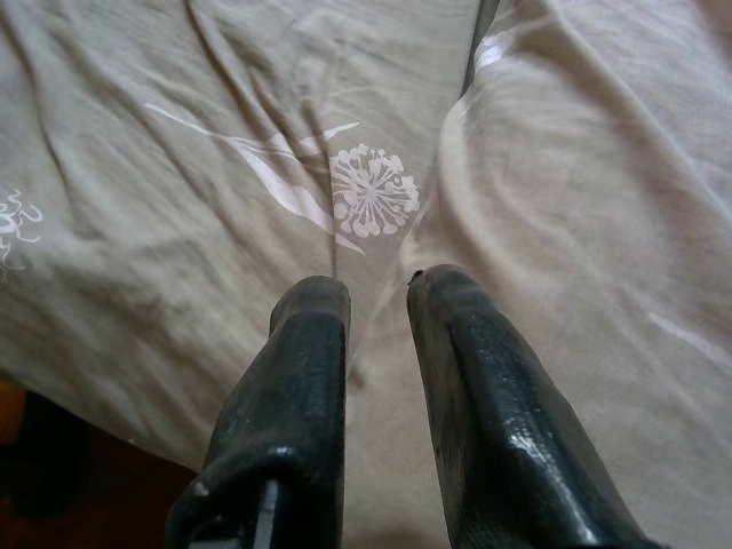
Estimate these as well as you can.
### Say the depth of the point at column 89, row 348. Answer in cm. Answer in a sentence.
Relative to the camera, the point at column 89, row 348 sits at a depth of 24.5 cm.

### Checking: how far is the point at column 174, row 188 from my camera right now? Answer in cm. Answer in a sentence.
Looking through the camera, the point at column 174, row 188 is about 25.3 cm away.

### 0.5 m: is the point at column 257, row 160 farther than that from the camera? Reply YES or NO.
NO

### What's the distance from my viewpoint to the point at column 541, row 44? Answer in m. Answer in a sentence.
In camera coordinates, the point at column 541, row 44 has a depth of 0.203 m.

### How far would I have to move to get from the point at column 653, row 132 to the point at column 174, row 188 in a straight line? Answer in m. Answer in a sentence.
As the crow flies, the point at column 653, row 132 to the point at column 174, row 188 is 0.230 m.

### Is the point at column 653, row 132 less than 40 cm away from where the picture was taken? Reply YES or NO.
YES

